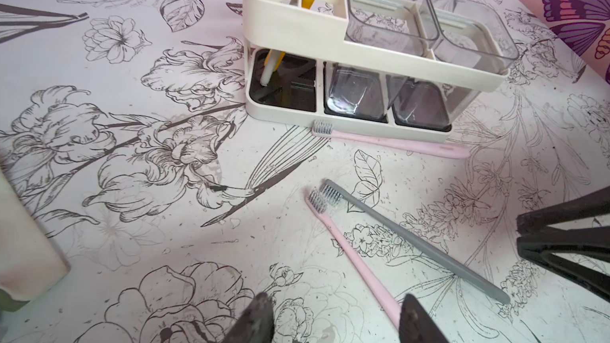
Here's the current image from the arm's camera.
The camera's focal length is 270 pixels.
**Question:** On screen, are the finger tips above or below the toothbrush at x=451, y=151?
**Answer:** below

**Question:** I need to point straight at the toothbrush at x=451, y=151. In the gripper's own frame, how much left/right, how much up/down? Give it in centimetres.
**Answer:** 12.9 centimetres to the right, then 4.2 centimetres down

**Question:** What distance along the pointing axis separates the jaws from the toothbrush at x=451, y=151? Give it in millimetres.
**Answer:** 209 millimetres

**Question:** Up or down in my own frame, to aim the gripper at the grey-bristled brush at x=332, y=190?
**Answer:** down

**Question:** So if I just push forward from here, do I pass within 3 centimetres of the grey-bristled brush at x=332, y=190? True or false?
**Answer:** false

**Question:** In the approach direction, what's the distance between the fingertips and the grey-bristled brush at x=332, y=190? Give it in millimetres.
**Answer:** 139 millimetres

